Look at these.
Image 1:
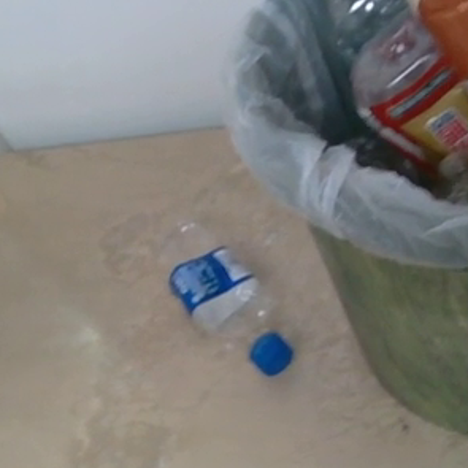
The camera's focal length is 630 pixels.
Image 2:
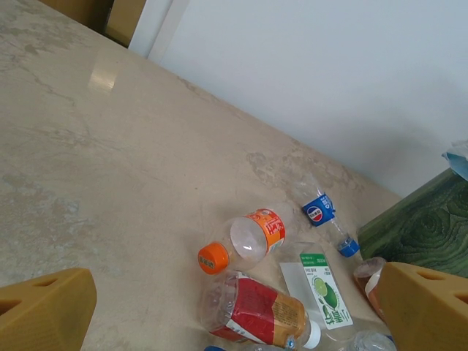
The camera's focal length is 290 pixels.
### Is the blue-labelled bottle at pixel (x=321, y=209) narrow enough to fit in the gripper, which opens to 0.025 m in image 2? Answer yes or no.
No.

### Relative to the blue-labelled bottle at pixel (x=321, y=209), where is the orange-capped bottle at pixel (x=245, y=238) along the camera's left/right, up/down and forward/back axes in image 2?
0.136 m left, 0.015 m down, 0.147 m back.

